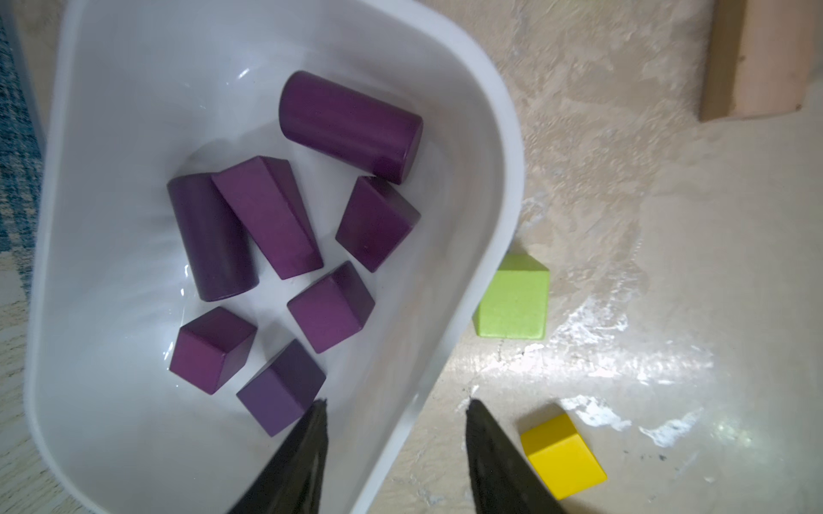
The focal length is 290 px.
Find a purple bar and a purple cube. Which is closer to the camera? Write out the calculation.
Purple bar: pixel (332, 118), depth ≈ 12.4 cm
Purple cube: pixel (212, 347), depth ≈ 15.3 cm
Depths: 12.4 < 15.3
Closer to the camera: purple bar
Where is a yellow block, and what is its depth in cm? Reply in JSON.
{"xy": [564, 463], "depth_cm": 14.9}
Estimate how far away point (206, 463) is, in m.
0.173
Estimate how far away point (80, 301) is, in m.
0.134
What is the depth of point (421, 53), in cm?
9.0
